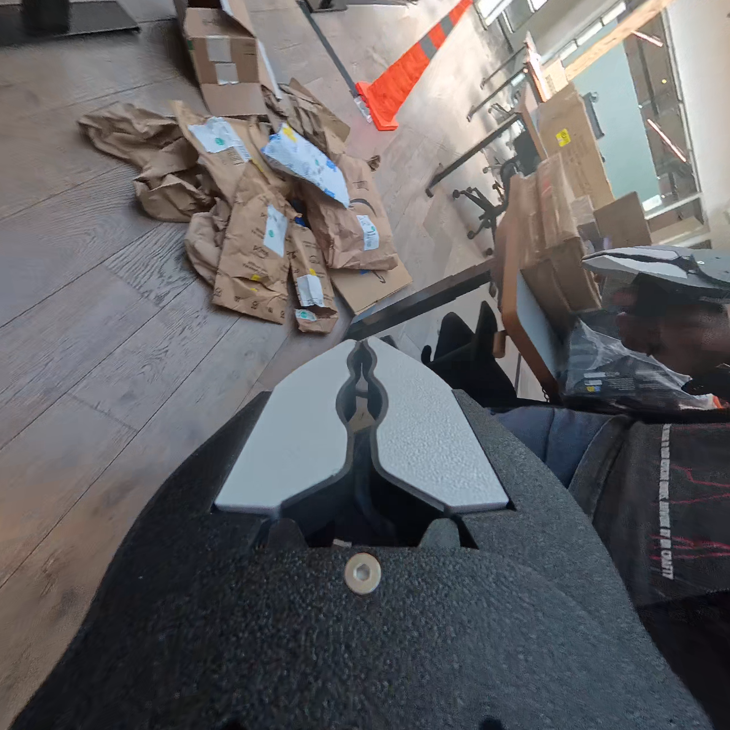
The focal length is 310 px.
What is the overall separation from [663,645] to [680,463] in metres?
0.135

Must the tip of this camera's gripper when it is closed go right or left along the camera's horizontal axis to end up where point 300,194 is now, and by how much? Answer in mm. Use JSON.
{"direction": "left", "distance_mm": 255}

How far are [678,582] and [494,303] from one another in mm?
2818

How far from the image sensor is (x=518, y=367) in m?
2.755

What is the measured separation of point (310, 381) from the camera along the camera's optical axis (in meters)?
0.100

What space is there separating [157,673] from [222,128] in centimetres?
126.8

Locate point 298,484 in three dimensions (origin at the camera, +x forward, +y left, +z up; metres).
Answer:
(0.068, 0.015, -0.027)

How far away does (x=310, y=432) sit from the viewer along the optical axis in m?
0.081

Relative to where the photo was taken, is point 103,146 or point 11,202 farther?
point 103,146

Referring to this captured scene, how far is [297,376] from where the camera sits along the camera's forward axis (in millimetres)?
102

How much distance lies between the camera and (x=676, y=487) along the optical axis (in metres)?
0.233

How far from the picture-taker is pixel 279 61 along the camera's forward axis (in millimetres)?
1500

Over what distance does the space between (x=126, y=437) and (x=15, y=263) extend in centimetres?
45.0

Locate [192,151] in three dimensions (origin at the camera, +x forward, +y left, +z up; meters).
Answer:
(0.972, 0.548, 0.678)

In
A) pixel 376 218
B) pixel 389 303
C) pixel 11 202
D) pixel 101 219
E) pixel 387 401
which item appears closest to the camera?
pixel 387 401

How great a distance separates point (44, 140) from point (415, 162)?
2211 mm

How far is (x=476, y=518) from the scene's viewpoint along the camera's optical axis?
0.062m

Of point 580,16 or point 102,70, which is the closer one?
point 102,70

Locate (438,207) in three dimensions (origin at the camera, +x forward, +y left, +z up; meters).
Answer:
(2.435, -0.582, 1.253)

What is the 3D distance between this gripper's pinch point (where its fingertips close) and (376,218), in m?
1.452

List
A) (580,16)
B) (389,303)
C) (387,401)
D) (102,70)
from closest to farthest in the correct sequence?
(387,401), (102,70), (389,303), (580,16)

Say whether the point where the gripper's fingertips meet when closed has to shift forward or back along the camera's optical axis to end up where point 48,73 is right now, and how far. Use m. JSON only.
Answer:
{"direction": "forward", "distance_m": 0.664}

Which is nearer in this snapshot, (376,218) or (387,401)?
(387,401)

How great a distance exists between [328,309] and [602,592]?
121.1 cm

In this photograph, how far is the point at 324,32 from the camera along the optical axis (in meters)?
1.873

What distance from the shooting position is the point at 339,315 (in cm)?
133.9

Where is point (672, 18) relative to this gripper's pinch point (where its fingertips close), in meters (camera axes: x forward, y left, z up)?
(4.637, -4.800, 5.401)
